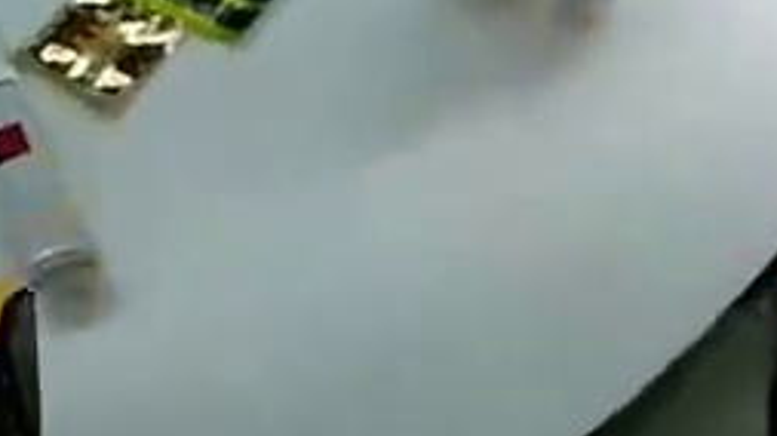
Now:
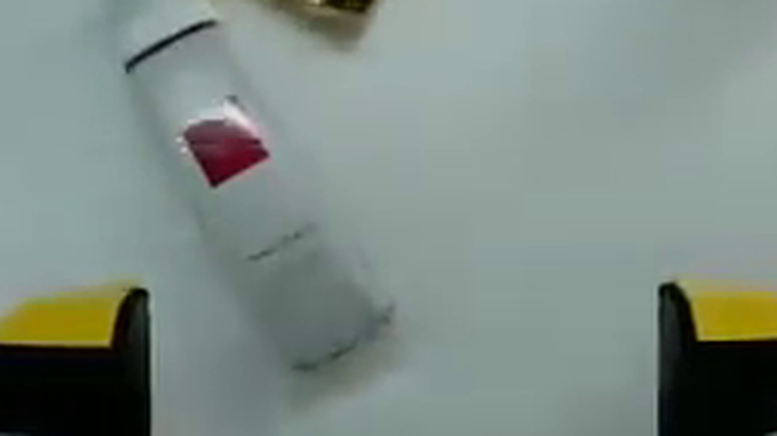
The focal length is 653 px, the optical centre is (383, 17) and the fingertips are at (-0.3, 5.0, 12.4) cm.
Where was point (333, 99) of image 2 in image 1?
[98, 148]
